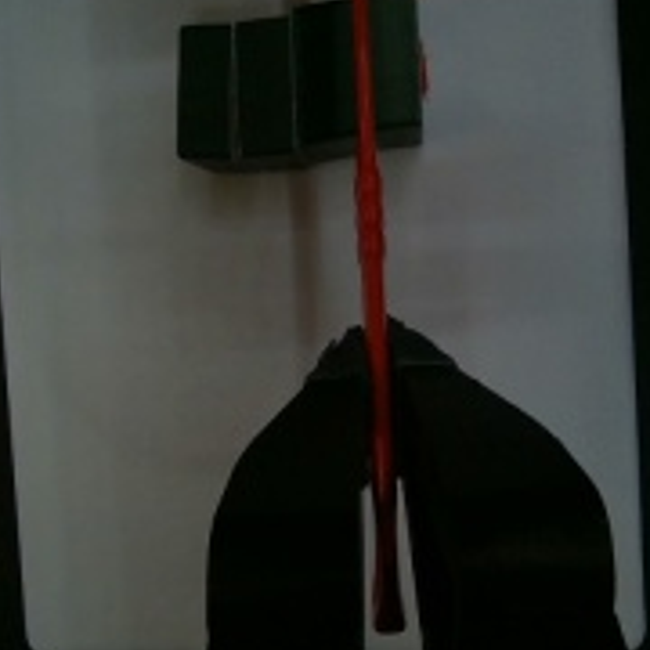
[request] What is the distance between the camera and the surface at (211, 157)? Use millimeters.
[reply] 203 millimeters
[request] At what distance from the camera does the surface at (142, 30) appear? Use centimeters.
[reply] 24.8 centimeters
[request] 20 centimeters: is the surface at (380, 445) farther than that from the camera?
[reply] no
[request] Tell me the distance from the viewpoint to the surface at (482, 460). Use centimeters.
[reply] 8.0 centimeters
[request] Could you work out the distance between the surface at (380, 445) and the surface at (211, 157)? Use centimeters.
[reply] 12.4 centimeters
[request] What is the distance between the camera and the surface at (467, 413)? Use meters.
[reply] 0.092 meters
